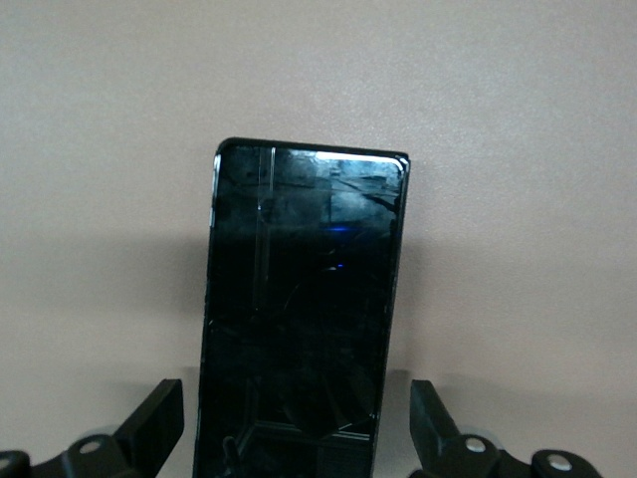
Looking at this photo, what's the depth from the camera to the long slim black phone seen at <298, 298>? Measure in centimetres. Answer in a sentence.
It's roughly 14.1 centimetres from the lens.
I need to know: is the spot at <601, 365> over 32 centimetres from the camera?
nope
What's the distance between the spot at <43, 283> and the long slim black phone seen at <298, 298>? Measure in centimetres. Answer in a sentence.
They're about 11.0 centimetres apart.
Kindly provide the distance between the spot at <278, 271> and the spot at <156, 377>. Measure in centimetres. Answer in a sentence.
The distance is about 7.5 centimetres.
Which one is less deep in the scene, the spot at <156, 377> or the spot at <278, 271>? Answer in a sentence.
I'd say the spot at <278, 271>.
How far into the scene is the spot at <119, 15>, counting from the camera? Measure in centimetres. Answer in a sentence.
The spot at <119, 15> sits about 14.6 centimetres away.
